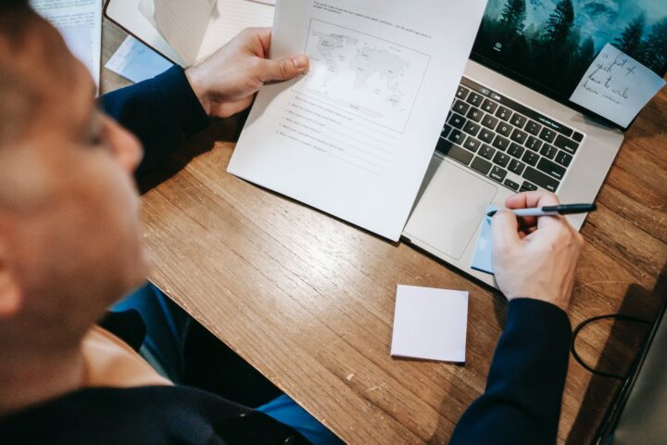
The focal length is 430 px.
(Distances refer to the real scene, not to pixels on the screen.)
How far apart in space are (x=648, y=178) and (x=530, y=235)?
0.23 metres

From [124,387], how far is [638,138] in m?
0.82

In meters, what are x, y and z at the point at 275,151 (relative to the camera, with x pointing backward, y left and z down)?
(-0.67, 0.09, -0.11)

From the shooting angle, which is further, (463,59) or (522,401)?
(463,59)

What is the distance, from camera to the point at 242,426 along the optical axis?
1.97ft

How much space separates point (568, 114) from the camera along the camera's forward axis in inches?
26.6

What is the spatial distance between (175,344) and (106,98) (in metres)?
0.44

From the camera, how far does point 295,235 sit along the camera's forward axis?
2.12 ft

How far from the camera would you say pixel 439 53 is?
1.98 feet

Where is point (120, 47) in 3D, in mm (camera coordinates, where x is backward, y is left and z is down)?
(-748, 368, -302)

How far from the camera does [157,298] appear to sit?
0.82 metres

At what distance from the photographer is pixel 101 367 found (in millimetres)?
501

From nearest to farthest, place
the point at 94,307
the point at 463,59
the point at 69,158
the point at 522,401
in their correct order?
the point at 69,158 → the point at 94,307 → the point at 522,401 → the point at 463,59

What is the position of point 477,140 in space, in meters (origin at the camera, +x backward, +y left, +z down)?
(-0.67, -0.22, -0.13)

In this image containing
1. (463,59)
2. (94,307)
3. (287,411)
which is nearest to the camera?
(94,307)

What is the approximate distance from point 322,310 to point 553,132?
1.45 feet

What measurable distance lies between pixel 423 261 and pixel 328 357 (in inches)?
7.6

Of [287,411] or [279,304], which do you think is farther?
[287,411]

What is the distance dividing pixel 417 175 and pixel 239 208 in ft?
0.89

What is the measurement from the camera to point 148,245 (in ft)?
2.09

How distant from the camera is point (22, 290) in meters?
0.28

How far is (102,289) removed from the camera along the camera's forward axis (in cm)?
31

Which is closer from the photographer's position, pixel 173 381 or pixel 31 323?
pixel 31 323
